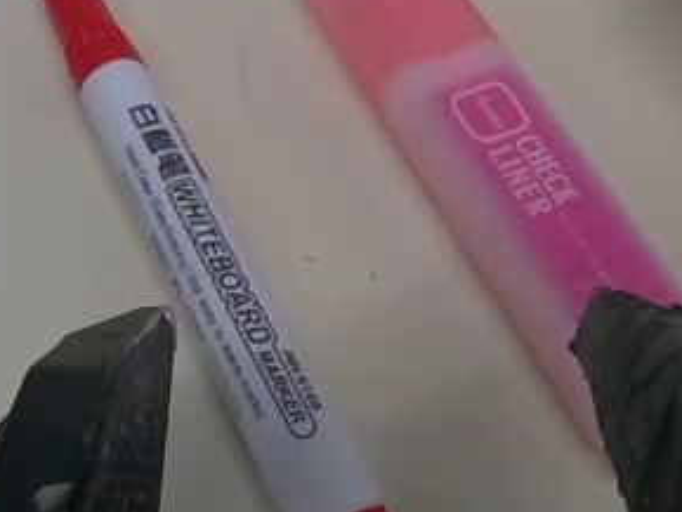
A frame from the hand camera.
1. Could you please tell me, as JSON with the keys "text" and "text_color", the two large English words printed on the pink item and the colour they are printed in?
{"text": "CHECK LINER", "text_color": "white"}
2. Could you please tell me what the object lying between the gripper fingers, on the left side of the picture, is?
It is a whiteboard marker with a white body and a red cap.
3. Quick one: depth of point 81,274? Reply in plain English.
Point 81,274 sits about 5.9 inches away.
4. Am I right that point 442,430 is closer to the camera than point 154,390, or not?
No.
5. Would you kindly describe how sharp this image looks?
The image is somewhat soft and slightly blurry, though the larger printed words are still readable.
